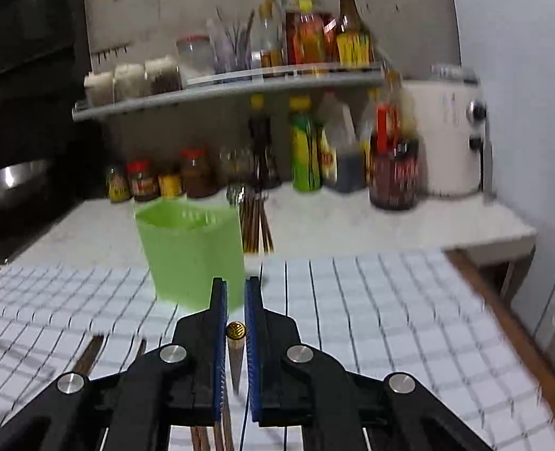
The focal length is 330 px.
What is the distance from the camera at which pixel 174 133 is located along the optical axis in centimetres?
87.5

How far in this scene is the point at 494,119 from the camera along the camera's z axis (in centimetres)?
67.5

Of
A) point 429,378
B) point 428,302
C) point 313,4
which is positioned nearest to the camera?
point 429,378

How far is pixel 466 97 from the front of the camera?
62.0 cm

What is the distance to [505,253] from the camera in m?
0.561

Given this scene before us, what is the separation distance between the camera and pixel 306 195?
2.747 feet

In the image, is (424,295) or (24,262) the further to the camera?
(24,262)

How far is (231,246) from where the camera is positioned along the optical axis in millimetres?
427

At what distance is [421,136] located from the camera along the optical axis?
0.696 m

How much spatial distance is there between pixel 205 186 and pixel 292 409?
84.1 cm

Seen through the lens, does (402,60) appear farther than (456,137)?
Yes

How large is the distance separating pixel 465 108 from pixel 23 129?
1.274 m

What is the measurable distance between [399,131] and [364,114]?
6.86 inches

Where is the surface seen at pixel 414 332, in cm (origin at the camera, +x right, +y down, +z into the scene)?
(17.4, 13.3, 37.4)

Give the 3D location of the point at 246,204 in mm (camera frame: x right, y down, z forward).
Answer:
(-73, -50, 780)

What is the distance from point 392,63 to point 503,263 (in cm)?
59.0

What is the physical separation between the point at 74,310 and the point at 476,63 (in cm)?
105.7

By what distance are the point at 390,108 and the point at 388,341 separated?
1.527 ft

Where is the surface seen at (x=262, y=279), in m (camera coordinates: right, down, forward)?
(-0.023, 0.086, 0.515)

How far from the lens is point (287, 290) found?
486mm

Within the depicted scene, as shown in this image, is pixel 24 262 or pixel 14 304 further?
pixel 24 262

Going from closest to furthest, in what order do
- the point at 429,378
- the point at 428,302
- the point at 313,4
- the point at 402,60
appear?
the point at 429,378 < the point at 428,302 < the point at 313,4 < the point at 402,60

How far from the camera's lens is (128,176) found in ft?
2.921
